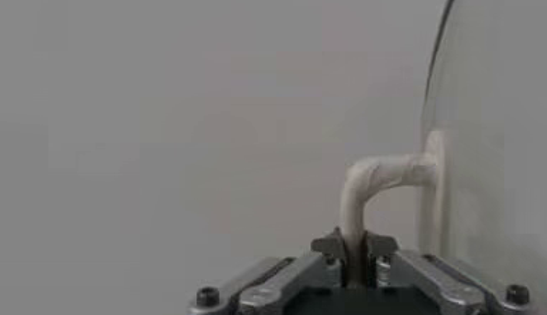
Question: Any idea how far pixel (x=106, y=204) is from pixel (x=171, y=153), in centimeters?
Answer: That's roughly 9.8 cm.

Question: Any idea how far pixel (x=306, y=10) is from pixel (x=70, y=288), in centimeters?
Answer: That's roughly 42.0 cm.

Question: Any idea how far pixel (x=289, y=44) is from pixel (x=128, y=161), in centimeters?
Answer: That's roughly 22.2 cm.

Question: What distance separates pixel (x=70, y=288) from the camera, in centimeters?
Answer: 58.1 cm.

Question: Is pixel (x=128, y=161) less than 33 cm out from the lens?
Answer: No.

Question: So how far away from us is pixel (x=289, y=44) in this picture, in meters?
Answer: Close to 0.497 m.

